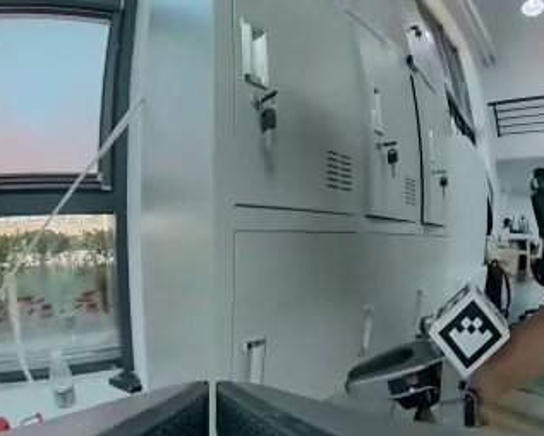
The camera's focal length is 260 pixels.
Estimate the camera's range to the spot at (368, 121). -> 531 mm
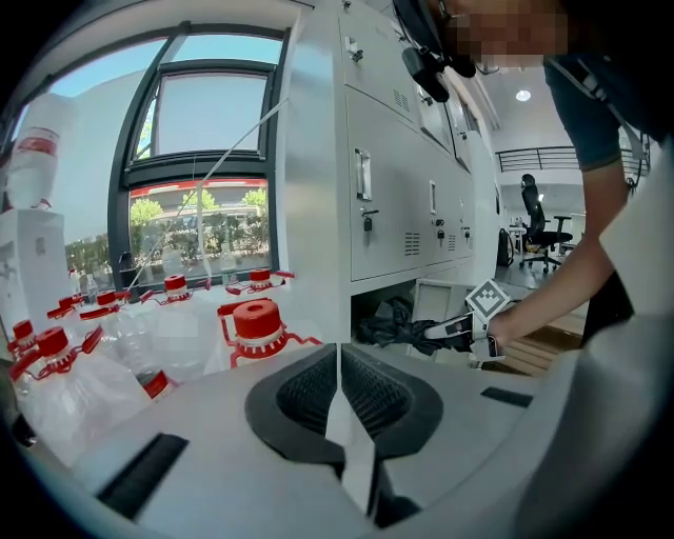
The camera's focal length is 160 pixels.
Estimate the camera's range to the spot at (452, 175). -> 525 mm
